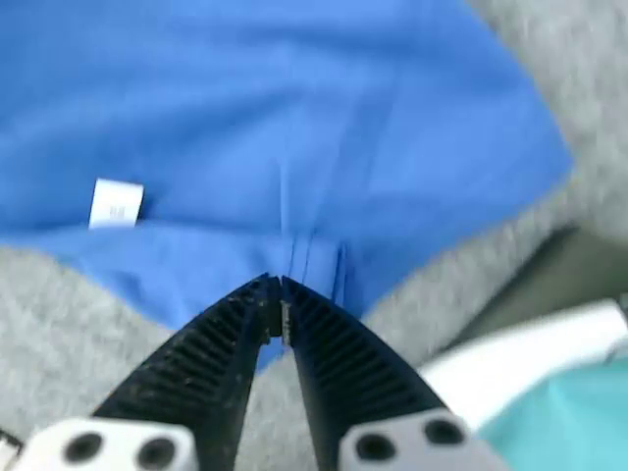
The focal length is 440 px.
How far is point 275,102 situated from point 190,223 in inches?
2.20

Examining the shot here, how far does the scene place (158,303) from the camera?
0.587 feet

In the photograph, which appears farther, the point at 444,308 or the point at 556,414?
the point at 444,308

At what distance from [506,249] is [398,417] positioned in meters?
0.119

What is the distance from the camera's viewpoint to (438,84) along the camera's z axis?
14.1cm

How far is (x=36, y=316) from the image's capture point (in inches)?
7.94

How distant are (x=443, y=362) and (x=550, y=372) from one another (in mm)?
38

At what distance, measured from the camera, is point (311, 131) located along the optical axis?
0.148m

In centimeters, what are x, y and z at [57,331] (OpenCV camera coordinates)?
(-11.5, 4.6, 20.5)

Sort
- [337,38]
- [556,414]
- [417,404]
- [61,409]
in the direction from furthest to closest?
[61,409]
[556,414]
[337,38]
[417,404]

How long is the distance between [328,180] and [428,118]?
0.039 m

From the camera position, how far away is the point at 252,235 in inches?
6.52

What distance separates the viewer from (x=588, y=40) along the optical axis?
5.66 inches

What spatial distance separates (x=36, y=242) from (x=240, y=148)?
0.288 ft

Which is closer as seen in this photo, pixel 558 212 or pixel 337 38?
pixel 337 38

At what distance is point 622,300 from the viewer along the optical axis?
167mm

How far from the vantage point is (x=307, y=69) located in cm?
13.9

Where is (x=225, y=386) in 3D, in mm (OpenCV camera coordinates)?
(-17, 32, 92)

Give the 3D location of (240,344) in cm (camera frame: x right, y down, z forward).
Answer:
(-1.6, 2.7, 10.4)

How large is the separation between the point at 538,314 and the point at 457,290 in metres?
0.031

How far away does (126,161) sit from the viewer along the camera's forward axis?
15.7 centimetres

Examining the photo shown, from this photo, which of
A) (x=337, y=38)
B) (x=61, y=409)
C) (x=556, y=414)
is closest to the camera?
(x=337, y=38)

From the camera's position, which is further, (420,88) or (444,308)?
(444,308)
